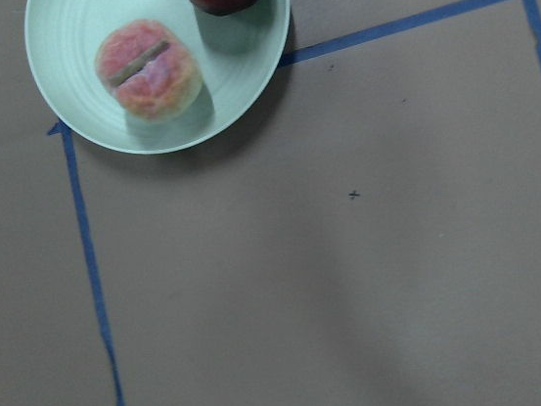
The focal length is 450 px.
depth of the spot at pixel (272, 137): 381 mm
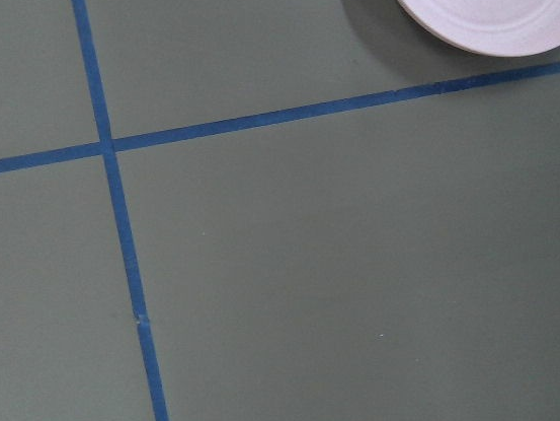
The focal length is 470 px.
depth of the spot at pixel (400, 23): 411 mm
